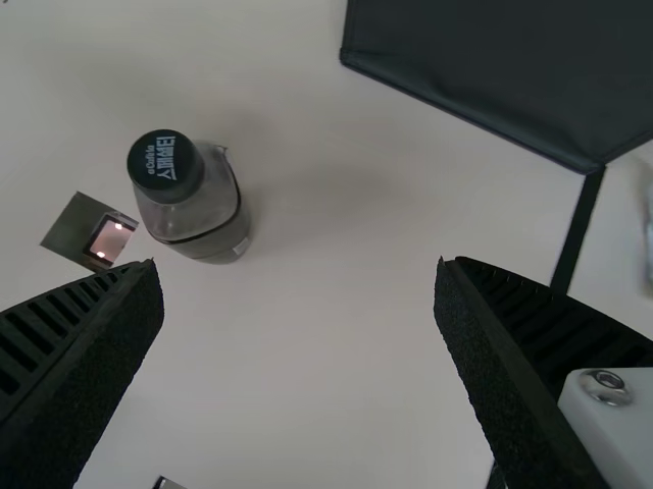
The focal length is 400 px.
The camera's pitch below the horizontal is 76°.
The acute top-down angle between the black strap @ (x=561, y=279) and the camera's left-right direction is 64°.
